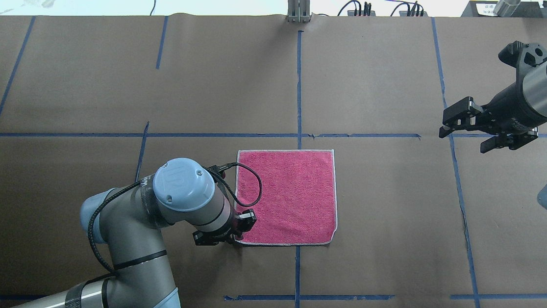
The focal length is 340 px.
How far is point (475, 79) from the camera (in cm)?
96.8
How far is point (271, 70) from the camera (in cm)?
97.2
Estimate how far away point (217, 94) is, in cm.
93.7
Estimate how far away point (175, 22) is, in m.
1.018
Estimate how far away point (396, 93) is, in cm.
94.3
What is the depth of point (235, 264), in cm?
78.3
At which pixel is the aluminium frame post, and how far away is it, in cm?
(298, 11), 99.2 cm
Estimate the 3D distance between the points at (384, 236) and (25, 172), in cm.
89.5
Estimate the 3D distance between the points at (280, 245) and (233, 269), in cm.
11.8
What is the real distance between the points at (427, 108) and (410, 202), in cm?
27.9
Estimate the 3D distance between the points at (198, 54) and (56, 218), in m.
0.558
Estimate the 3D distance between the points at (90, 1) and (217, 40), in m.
0.567
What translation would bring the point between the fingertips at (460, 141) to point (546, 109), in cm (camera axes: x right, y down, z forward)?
3.1, -2.3, -19.1
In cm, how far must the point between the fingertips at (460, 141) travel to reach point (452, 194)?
22.5
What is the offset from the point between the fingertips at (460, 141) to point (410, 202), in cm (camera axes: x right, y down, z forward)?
-4.5, 13.2, 17.6
